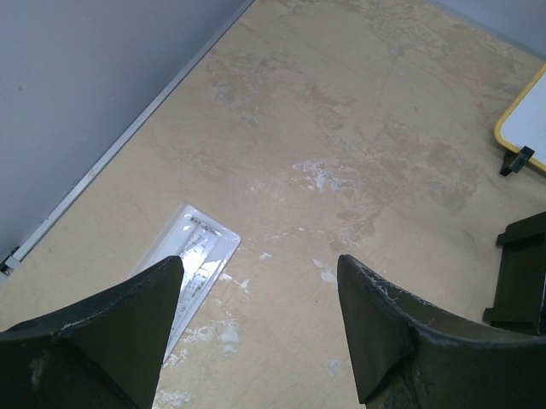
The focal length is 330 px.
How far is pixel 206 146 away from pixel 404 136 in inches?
10.01

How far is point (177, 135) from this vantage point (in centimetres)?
41.0

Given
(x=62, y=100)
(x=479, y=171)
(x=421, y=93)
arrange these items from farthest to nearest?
(x=421, y=93), (x=479, y=171), (x=62, y=100)

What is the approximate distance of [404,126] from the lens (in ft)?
1.424

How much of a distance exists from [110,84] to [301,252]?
0.969 feet

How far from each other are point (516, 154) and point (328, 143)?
226 millimetres

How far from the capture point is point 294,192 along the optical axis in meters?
0.395

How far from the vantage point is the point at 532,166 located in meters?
0.425

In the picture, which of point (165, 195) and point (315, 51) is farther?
point (315, 51)

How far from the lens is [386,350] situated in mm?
84

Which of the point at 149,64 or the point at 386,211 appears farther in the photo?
the point at 149,64

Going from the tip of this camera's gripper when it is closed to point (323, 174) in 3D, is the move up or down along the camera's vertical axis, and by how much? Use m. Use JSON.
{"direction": "up", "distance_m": 0.065}

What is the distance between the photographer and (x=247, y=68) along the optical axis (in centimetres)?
44.8

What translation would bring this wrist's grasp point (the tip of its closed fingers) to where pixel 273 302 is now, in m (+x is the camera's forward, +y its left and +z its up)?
(0.207, -0.004, -0.076)

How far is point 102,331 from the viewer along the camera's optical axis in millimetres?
77

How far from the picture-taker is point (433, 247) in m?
0.384

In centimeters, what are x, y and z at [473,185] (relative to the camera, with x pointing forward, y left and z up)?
(41.3, -24.7, 2.8)

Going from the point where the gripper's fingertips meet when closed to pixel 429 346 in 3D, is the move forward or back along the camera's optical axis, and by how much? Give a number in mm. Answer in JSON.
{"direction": "back", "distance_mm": 86}

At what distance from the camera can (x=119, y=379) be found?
86 mm

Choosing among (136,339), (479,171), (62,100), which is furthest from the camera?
(479,171)

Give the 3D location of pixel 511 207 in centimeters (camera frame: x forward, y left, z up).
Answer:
(40.6, -29.0, 0.0)

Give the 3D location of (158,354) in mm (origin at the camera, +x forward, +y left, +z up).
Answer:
(115, 41, -51)

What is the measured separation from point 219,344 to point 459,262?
284mm

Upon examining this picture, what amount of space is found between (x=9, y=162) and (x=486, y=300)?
524 mm

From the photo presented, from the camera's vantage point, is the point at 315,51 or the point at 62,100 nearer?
the point at 62,100

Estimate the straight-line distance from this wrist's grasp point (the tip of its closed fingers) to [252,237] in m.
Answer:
0.228

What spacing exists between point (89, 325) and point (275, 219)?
0.314 metres
